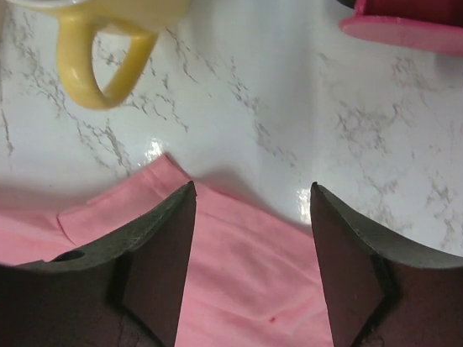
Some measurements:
### How far does the camera sit from the t-shirt at column 241, row 281?
227 mm

### How much do the fingers need to go left or right to get in line with the t-shirt at column 241, row 281?
Left by 8 mm

